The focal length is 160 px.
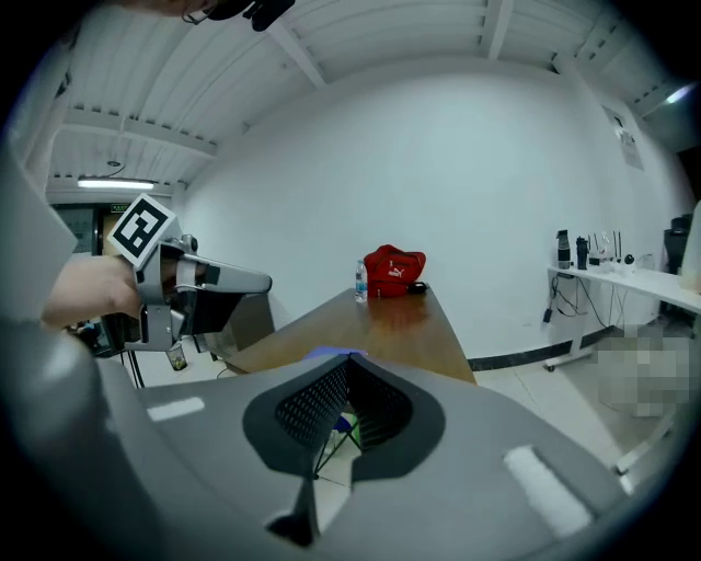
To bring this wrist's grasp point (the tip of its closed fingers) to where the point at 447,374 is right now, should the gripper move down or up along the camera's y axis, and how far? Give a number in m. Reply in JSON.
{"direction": "down", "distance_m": 0.128}

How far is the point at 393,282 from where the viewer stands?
0.878 m

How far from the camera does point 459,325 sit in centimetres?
101.3

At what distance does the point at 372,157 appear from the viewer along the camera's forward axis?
105.0 cm

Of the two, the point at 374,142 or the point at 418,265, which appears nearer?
the point at 418,265

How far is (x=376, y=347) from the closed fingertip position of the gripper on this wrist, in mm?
325

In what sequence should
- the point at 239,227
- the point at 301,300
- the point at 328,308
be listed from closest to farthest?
the point at 328,308
the point at 301,300
the point at 239,227

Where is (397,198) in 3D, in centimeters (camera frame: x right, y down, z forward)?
(31.2, -53.2, 104.8)

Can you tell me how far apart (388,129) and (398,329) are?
4.429ft

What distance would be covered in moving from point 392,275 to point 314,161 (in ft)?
3.706

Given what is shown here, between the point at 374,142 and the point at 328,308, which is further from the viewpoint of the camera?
the point at 374,142

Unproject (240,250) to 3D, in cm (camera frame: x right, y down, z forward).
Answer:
(-122.3, -29.2, 162.0)

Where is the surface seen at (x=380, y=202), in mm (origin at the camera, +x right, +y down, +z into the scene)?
(204, -520, 1088)

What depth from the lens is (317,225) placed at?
50.12 inches

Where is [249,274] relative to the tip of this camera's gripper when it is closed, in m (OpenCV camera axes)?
(-0.107, -0.056, 0.061)

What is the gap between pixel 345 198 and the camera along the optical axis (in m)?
1.166

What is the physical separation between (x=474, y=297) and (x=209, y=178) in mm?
3358

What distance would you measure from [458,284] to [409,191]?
0.705 m

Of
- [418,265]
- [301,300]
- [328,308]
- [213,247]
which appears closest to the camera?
[328,308]

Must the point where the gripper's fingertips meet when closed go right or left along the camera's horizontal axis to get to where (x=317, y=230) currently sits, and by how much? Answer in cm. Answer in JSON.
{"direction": "left", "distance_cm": 26.6}

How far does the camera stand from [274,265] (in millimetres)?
1475

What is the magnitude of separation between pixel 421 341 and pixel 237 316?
1.437 metres

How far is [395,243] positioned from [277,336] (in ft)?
2.977

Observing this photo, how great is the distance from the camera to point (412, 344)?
386 millimetres

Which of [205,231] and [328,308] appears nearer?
[328,308]

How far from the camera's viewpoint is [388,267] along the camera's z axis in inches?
36.70

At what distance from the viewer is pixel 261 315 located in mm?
1464
